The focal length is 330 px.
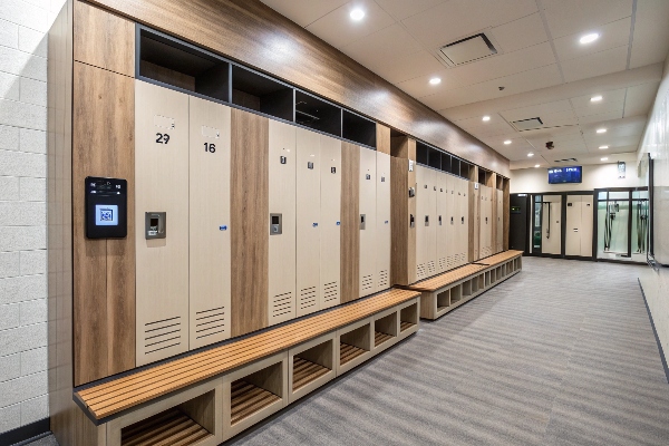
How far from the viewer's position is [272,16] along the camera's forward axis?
2.83 meters

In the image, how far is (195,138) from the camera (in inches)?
88.8

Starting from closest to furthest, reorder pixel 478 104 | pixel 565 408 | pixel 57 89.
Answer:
pixel 57 89
pixel 565 408
pixel 478 104

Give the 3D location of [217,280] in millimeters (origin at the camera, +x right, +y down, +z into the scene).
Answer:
(-847, 417, 2387)

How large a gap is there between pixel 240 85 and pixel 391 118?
2.17 metres

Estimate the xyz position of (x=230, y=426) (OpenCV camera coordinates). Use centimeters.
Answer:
(-64, 125, 201)

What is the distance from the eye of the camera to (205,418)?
2.01 m

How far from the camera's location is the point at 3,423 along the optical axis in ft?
6.38

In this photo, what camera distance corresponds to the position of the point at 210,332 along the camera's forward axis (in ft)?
7.65

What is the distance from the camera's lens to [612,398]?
2615 mm

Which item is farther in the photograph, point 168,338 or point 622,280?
point 622,280

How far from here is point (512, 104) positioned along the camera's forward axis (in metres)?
5.38

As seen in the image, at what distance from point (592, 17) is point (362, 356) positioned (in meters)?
3.83

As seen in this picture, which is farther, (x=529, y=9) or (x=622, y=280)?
(x=622, y=280)

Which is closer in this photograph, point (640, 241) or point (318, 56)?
point (318, 56)

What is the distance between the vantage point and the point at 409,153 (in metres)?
4.75

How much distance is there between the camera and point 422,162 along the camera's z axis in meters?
5.93

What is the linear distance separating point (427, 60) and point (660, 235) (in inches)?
137

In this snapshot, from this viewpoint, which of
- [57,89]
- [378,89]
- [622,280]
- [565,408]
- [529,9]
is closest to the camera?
[57,89]

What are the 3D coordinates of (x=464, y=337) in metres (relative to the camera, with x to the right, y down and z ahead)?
(1.57, 1.38, 3.97)

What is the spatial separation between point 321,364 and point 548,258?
1175 cm

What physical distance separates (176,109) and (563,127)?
7.41 meters

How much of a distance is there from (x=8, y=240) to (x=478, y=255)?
7684mm
